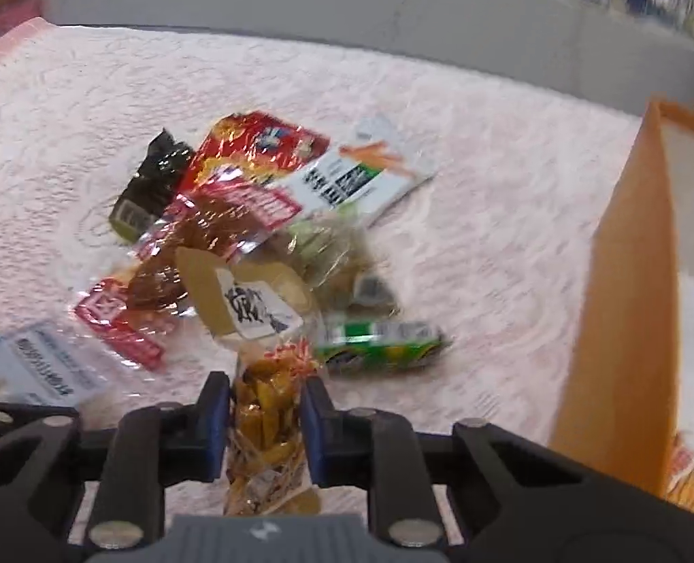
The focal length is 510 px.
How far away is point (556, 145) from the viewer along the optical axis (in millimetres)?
419

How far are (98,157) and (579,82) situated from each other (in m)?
1.417

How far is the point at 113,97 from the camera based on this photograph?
437 mm

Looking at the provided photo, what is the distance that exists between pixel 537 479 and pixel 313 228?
21.6cm

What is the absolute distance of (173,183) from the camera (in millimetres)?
305

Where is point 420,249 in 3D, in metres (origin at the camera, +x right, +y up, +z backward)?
(0.047, 0.020, -0.319)

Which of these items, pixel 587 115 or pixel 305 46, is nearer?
pixel 587 115

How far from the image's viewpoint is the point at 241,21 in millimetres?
1504

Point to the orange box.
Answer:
(622, 298)

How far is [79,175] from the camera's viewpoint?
349 mm

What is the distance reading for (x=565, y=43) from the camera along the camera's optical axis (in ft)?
4.162

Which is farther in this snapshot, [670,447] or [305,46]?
[305,46]

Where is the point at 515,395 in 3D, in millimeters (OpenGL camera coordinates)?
(89, -59, -253)

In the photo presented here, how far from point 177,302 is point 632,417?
0.221m

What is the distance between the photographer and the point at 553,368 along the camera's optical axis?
10.43 inches

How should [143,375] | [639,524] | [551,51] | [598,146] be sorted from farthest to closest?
[551,51]
[598,146]
[143,375]
[639,524]

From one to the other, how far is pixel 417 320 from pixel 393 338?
0.70 inches

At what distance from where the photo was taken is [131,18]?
1.577 m
